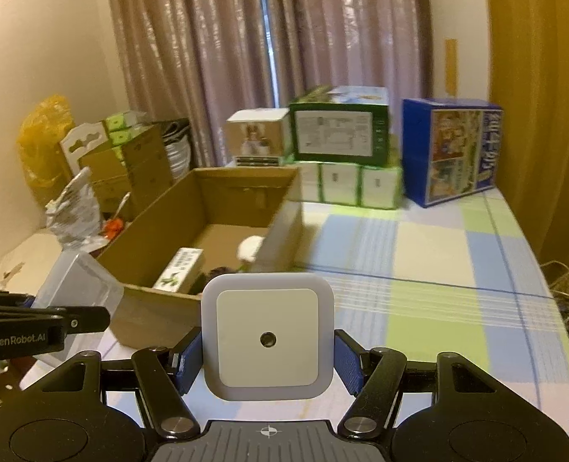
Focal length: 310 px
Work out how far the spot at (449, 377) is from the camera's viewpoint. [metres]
About 0.070m.
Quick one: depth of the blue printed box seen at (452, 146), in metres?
About 0.594m.
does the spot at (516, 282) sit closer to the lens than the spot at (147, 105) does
Yes.
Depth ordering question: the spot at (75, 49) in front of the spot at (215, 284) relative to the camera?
No.
